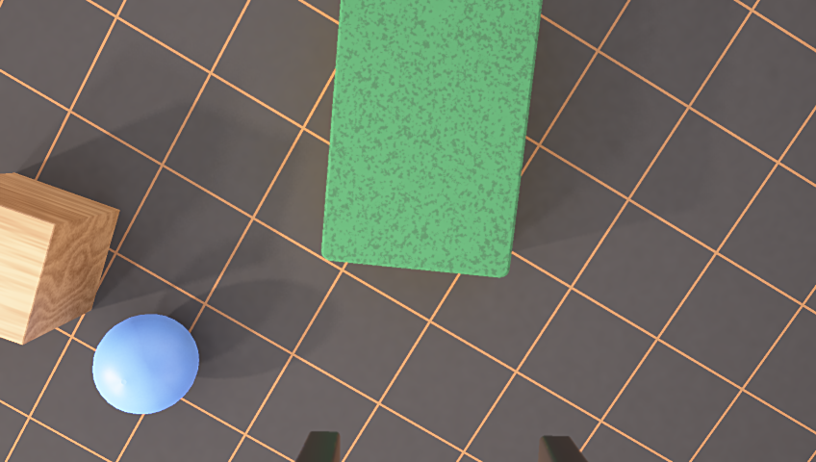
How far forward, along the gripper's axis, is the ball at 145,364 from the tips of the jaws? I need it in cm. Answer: about 9.1 centimetres
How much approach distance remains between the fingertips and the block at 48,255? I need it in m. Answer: about 0.086 metres
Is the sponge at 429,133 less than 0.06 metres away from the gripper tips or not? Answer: no
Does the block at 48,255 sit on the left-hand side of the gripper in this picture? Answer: yes
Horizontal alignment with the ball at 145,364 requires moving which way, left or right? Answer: left
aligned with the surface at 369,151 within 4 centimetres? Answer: no
